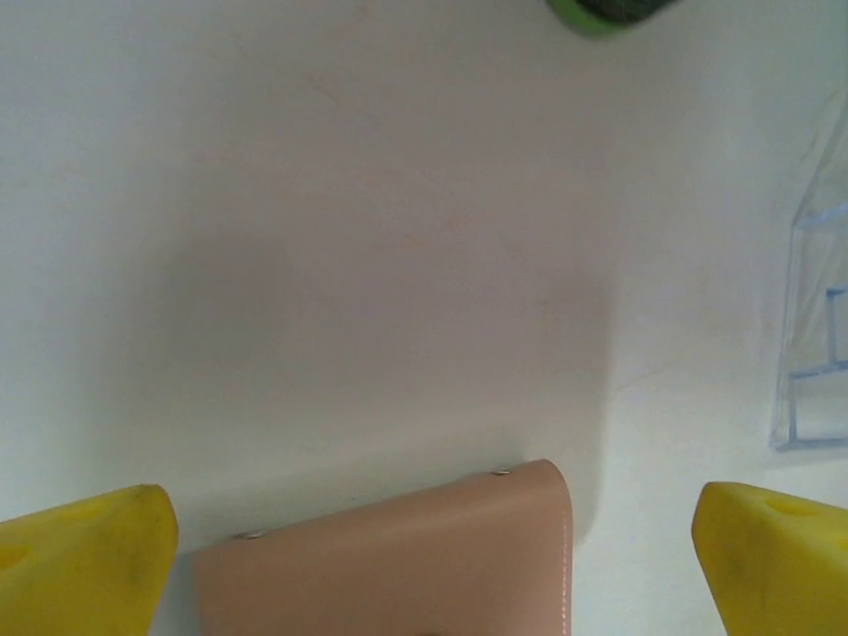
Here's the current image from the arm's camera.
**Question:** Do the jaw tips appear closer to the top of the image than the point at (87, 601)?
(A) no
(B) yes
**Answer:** (B) yes

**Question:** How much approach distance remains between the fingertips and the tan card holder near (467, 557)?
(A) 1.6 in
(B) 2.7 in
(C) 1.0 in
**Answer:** (A) 1.6 in

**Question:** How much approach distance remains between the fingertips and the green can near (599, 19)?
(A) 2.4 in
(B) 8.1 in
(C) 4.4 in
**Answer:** (C) 4.4 in

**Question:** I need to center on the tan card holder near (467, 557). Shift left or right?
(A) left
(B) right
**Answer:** (B) right

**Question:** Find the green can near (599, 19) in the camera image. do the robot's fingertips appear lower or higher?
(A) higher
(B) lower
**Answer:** (B) lower

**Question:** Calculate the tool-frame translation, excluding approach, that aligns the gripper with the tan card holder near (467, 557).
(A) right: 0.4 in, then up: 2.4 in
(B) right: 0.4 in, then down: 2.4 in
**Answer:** (B) right: 0.4 in, then down: 2.4 in

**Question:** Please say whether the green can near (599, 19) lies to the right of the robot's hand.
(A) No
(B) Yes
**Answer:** (B) Yes

